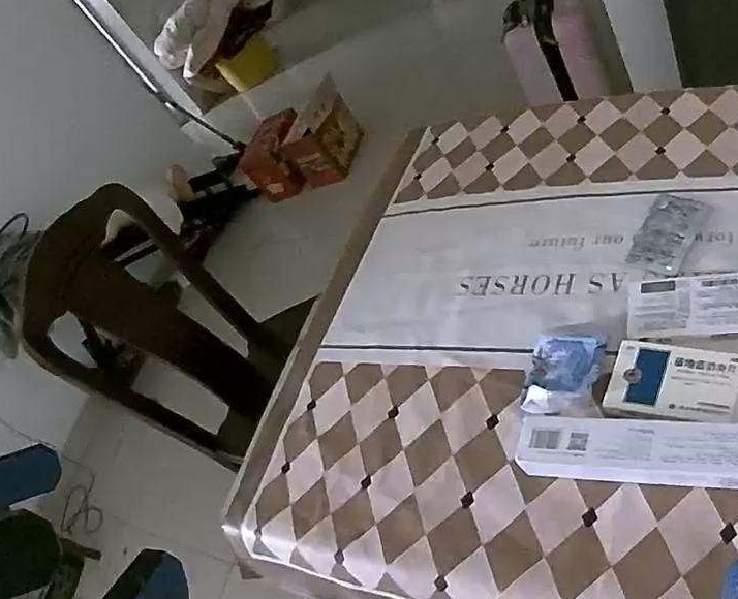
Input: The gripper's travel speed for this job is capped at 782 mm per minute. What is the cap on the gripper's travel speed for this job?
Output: 782 mm per minute
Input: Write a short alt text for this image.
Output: Medicine-style boxes and a blister pack lie on a diamond-patterned table next to a dark brown chair.
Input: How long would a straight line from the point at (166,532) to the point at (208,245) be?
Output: It comes to 4.2 ft.
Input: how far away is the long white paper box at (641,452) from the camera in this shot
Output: 1.6 ft or so.
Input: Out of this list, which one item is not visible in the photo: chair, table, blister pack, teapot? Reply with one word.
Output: Teapot
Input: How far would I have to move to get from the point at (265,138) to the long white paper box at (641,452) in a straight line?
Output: My estimate is 7.5 ft.
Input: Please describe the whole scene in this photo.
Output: A table with a brown and cream diamond-patterned cover holds several white medicine-style boxes, a blister pack and a small blue packet. A dark brown chair stands beside it on a pale floor. Red boxes and other household items sit on the floor in the background.
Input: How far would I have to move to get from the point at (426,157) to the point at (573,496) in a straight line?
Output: My estimate is 2.0 ft.
